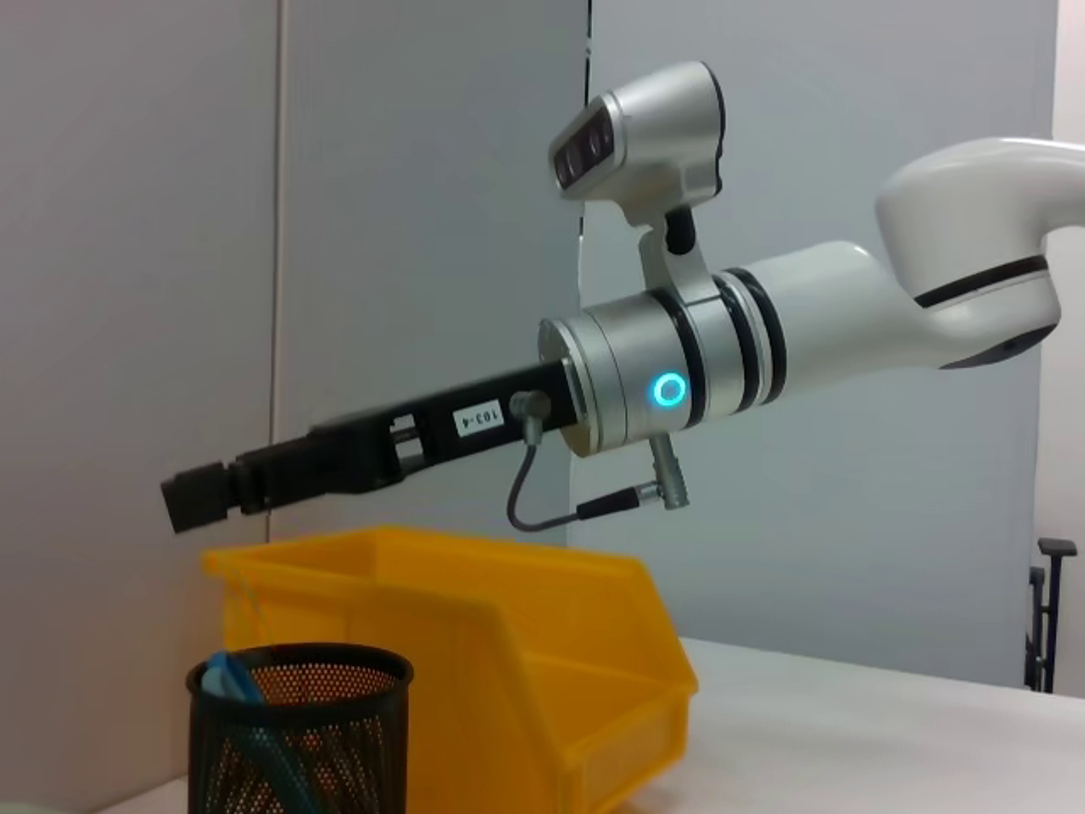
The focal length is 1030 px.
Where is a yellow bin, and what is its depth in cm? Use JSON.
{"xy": [511, 645], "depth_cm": 43.6}
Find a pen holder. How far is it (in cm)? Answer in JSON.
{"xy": [297, 731], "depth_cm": 35.4}
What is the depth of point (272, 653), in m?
0.428
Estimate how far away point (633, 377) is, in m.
0.407
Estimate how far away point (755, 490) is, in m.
0.913
